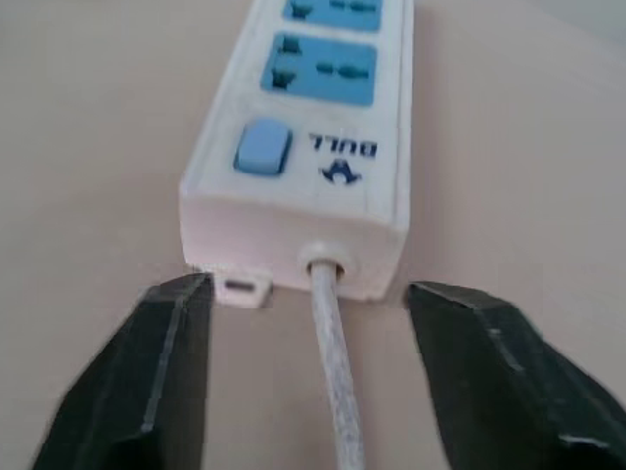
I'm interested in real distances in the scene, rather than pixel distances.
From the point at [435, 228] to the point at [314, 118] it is 7 centimeters.
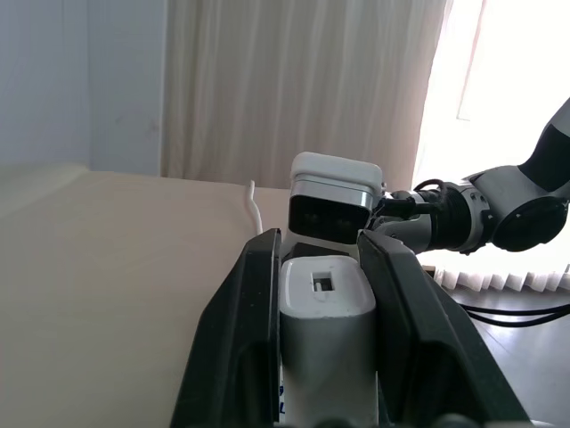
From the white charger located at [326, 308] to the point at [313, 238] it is 11 centimeters.
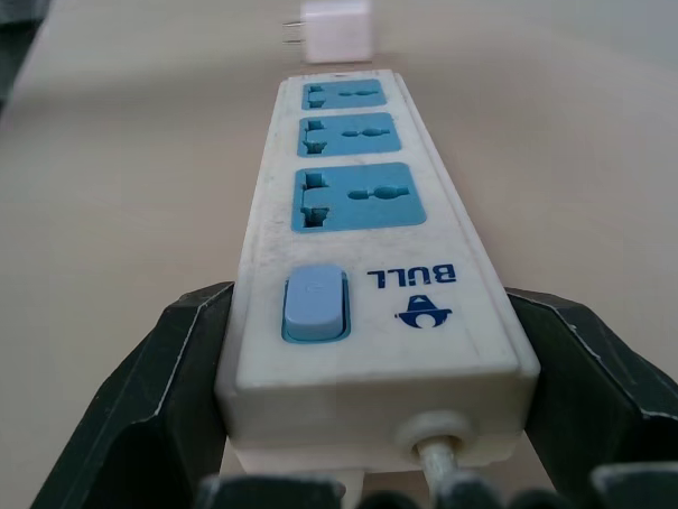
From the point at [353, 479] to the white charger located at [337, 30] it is 24 centimeters.
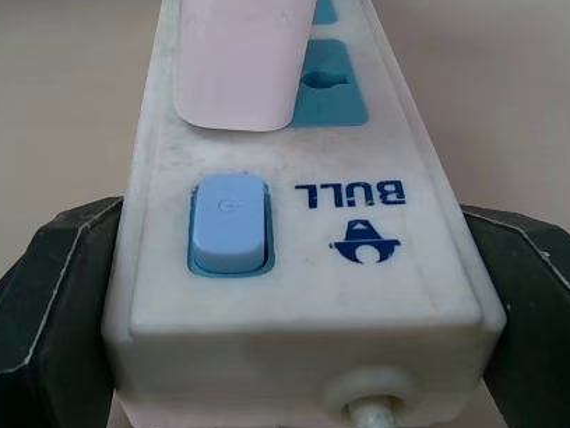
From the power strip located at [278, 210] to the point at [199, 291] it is 2 centimeters.
